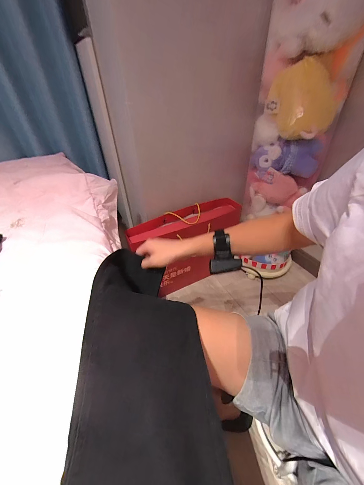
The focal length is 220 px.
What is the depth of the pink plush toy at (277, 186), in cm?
81.5
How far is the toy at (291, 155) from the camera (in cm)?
74.2
